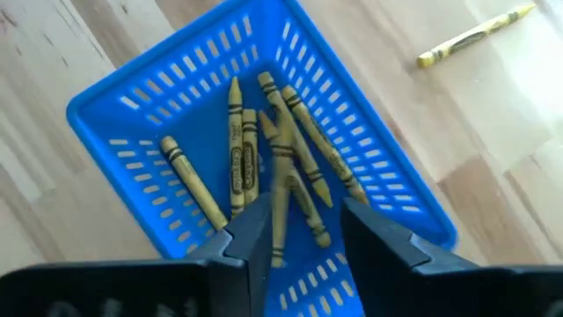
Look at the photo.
distance camera the crayons at pixel (237,144)
174 millimeters.
distance camera the blue basket at pixel (133,123)
151 millimeters.
For alignment with the blue basket at pixel (133,123), would you move the gripper left or right?
Left.
